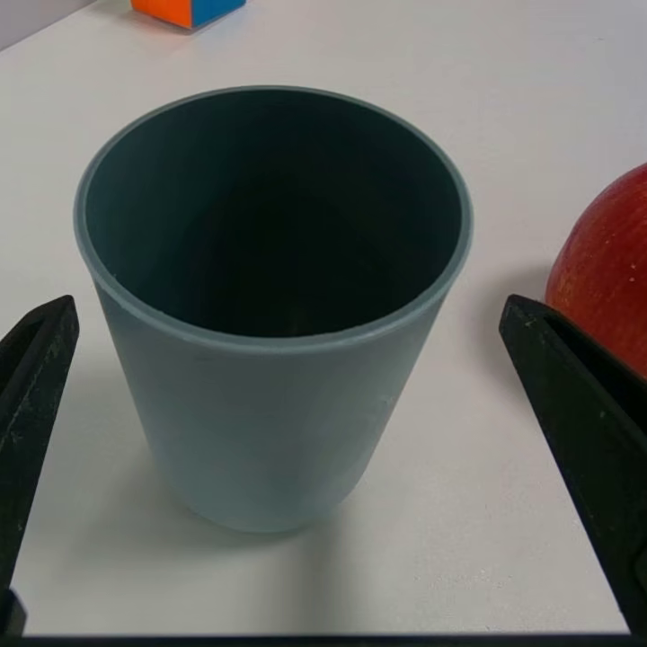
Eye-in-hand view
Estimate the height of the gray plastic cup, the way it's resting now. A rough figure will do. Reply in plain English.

I'd say 4 inches.

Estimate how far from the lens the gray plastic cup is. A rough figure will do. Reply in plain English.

I'd estimate 6 inches.

